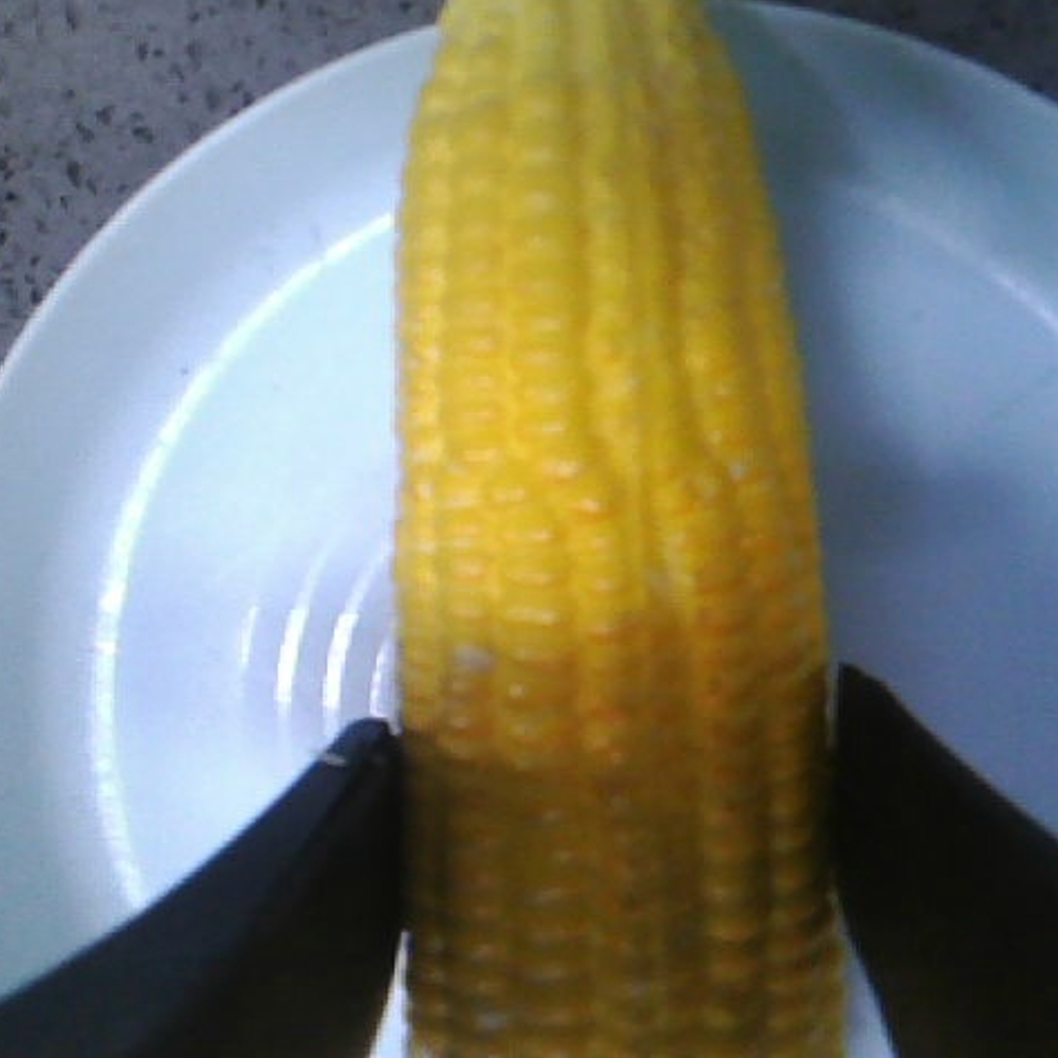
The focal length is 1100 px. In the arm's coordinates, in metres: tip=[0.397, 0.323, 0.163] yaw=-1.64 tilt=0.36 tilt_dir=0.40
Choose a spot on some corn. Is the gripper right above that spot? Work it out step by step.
Corn: at (610, 597)
Spot straight below the gripper: (635, 797)
Offset right in the picture ~ 0.000 m
Offset up in the picture ~ 0.023 m
Picture right, in the arm's axes = (cos(yaw), sin(yaw)) = (cos(-1.64), sin(-1.64)) = (-0.069, -0.998)
Picture up, in the arm's axes = (-sin(yaw), cos(yaw)) = (0.998, -0.069)
Move = offset right * picture right + offset up * picture up = 0.000 * (-0.069, -0.998) + 0.023 * (0.998, -0.069) = (0.023, -0.002) m
Target = tip + move = (0.397, 0.323) + (0.023, -0.002) = (0.420, 0.321) m
Length of the move = sqrt(0.023**2 + (-0.002)**2) = 0.023 m
Lined up (within 0.02 m)? 0.023 >= 0.02, so no
